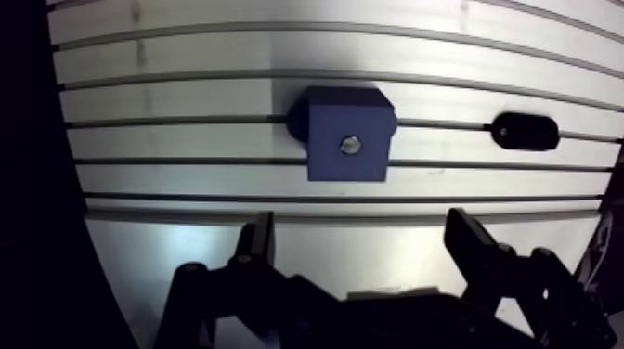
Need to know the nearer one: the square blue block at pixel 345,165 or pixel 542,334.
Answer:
pixel 542,334
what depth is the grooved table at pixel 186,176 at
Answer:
approximately 41.1 centimeters
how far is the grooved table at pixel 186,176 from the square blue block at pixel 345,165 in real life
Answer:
approximately 19.7 centimeters
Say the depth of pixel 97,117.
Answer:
approximately 37.2 centimeters
